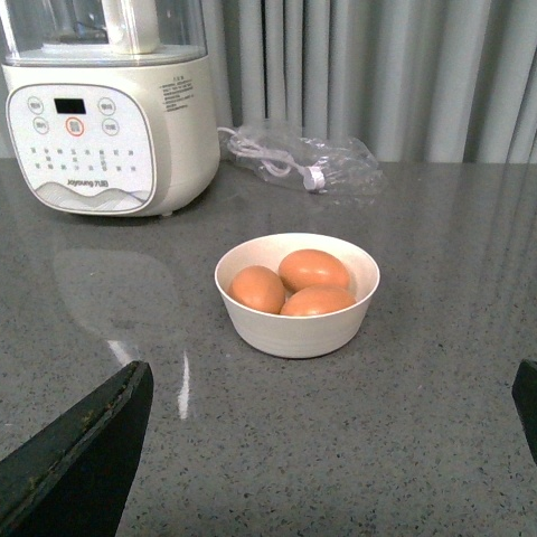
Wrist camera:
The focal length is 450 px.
is the gripper right of the egg bowl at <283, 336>
Answer in JSON.
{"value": true}

If the hand keeps moving straight where it points, how far until the fingertips are level with the egg bowl, in millimeters? Answer in JSON.
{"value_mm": 150}

I need the approach-axis distance from the fingertips to the smooth orange-brown egg at <316, 299>. In millimeters, please. Answer in JSON.
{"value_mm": 169}

